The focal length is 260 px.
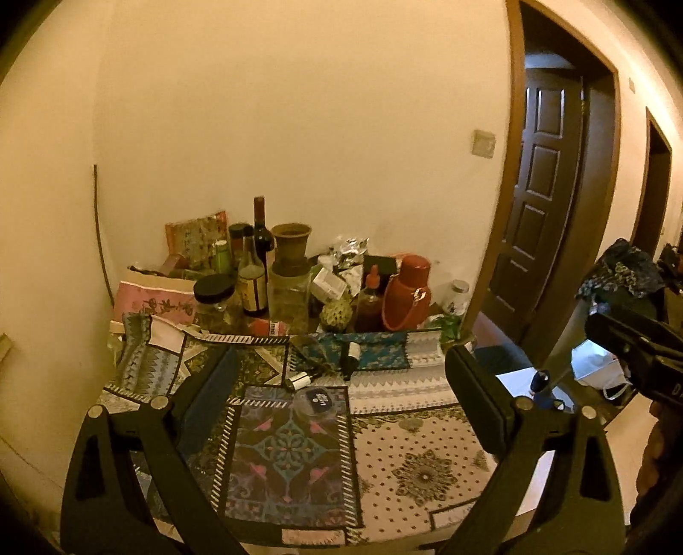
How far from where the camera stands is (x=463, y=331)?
865 millimetres

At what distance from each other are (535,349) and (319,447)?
169.5 centimetres

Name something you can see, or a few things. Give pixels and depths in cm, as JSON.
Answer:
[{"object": "red flask", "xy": [406, 293], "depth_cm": 52.4}, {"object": "brown vase", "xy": [291, 248], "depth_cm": 51.5}, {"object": "green fruit", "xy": [337, 315], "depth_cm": 59.8}, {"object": "small white-capped vial", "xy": [300, 380], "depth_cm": 45.9}, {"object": "patchwork cloth", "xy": [410, 461], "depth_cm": 32.7}, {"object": "small round dark tin", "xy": [319, 400], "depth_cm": 43.5}]

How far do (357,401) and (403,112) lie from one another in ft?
2.409

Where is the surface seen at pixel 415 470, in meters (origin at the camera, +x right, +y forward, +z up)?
(0.115, 0.312, -0.305)

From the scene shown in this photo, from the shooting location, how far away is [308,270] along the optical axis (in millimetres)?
559

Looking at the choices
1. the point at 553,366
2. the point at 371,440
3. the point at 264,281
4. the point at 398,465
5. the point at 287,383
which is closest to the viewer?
the point at 398,465

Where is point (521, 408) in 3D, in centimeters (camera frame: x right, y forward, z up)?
(5.9, 6.2, -4.4)

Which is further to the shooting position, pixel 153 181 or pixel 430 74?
pixel 153 181

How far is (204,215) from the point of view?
716 millimetres

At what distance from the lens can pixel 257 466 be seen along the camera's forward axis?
307mm

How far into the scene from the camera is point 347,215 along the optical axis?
770mm

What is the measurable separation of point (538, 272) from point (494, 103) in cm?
118.3

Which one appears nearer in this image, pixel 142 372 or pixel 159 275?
pixel 142 372

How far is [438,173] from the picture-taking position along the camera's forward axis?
2.379 ft

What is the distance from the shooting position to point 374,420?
1.318 ft

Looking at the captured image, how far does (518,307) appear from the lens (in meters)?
1.517

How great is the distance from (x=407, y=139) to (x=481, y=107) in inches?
11.58
